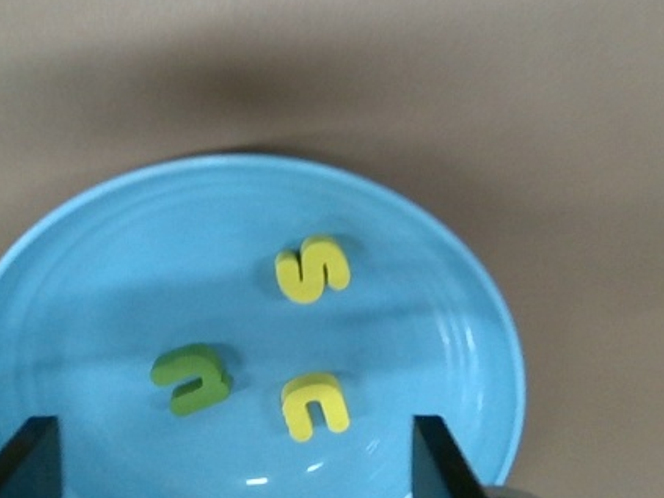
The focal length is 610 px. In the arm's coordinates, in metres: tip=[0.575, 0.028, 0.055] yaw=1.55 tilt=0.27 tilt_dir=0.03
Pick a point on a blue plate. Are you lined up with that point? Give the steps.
Blue plate: at (154, 264)
Where the gripper would land: (244, 316)
Offset right in the image ≈ -0.030 m
Offset up in the image ≈ 0.022 m
Image right, in the arm's axes = (cos(yaw), sin(yaw)) = (cos(1.55), sin(1.55)) = (0.021, 1.000)
Image up, in the arm's axes = (-sin(yaw), cos(yaw)) = (-1.000, 0.021)
Move = offset right * image right + offset up * image up = -0.030 * (0.021, 1.000) + 0.022 * (-1.000, 0.021) = (-0.023, -0.030) m
Goal = tip + move = (0.575, 0.028) + (-0.023, -0.030) = (0.552, -0.002) m
Length of the move = sqrt((-0.023)^2 + (-0.030)^2) = 0.038 m
Lined up (within 0.02 m)? 0.038 >= 0.02, so no
